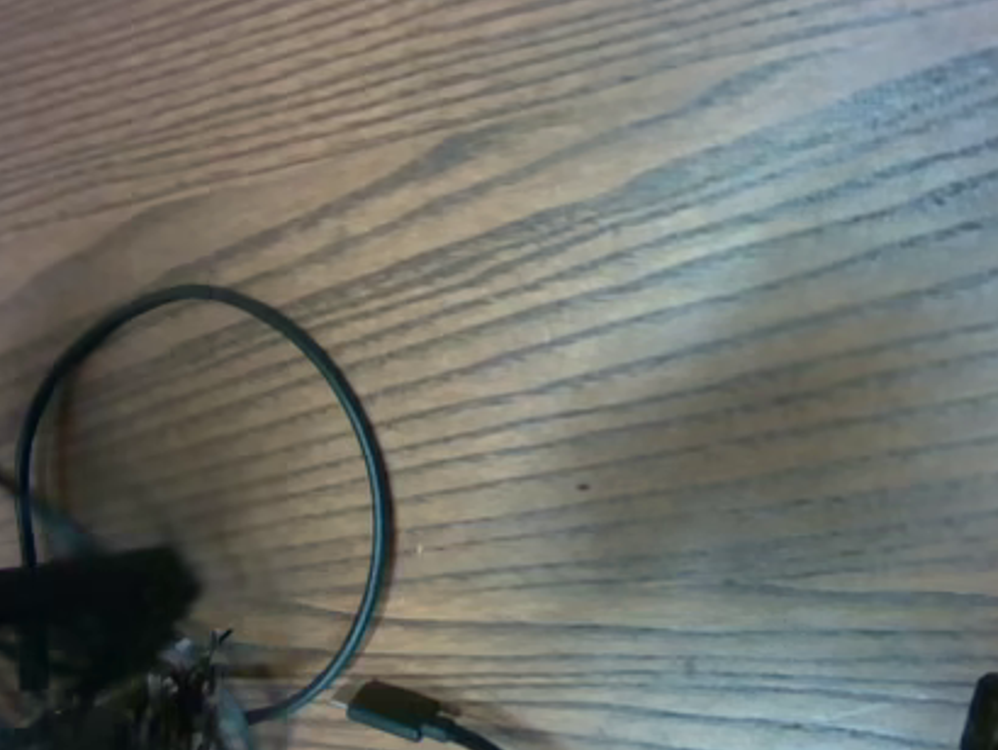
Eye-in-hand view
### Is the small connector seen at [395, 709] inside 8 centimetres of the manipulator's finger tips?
nope

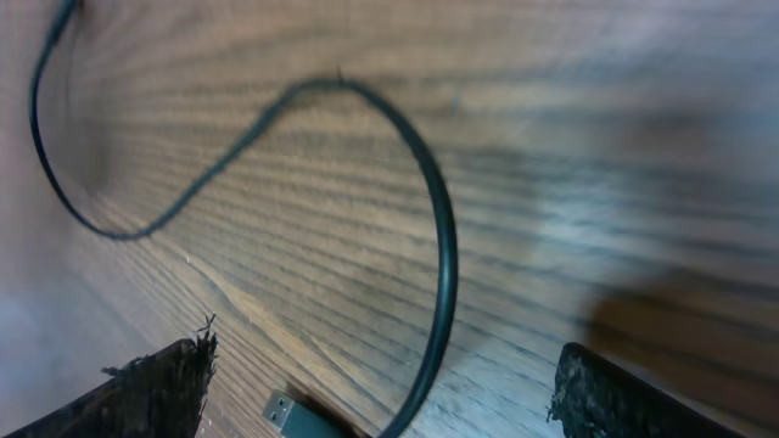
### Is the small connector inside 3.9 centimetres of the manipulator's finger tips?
nope

